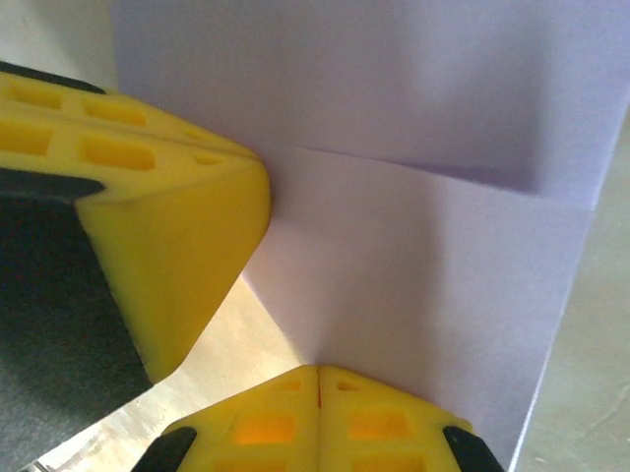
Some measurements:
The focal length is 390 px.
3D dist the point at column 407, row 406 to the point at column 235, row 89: 0.070 metres
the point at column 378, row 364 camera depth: 0.083 metres
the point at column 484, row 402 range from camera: 0.074 metres
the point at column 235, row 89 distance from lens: 0.078 metres
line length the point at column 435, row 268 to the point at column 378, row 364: 0.027 metres
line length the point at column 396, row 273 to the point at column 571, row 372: 0.033 metres
